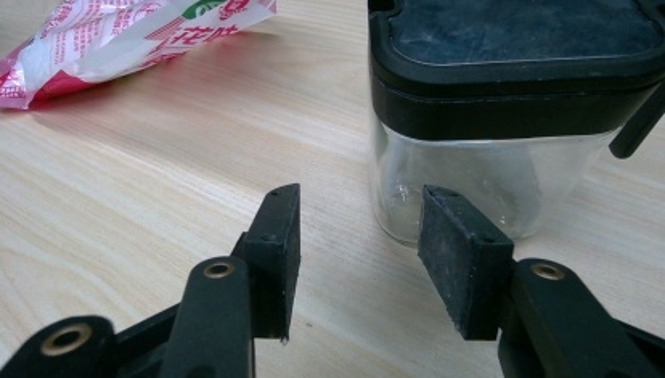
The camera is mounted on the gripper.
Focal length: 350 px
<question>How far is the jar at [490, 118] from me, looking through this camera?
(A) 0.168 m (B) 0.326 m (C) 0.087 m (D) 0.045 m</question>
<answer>C</answer>
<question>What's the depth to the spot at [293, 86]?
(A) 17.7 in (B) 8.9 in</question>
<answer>B</answer>
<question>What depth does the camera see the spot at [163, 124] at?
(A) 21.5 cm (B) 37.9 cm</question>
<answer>A</answer>
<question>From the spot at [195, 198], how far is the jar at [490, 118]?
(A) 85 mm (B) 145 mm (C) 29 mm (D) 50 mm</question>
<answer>B</answer>
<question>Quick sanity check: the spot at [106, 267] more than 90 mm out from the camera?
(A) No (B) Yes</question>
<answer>B</answer>
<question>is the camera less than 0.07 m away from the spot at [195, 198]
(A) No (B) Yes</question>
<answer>A</answer>
